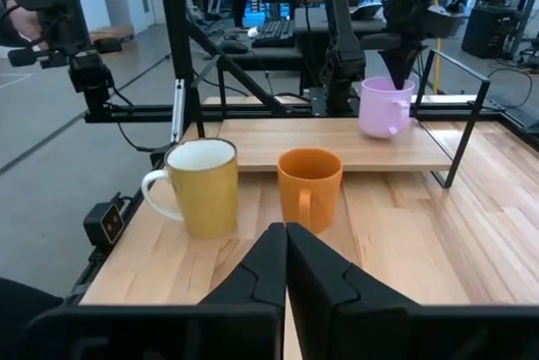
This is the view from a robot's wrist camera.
**Question:** left or right of the jaws: the white handle at pixel (159,174)
**Answer:** left

**Question:** How far does the arm still need to advance before the fingertips are even with the white handle at pixel (159,174)? Report lengths in cm.
**Answer:** 30.8

**Question:** How far is the mug at pixel (200,171) from where the fingertips are? Report lengths in cm.
**Answer:** 30.8

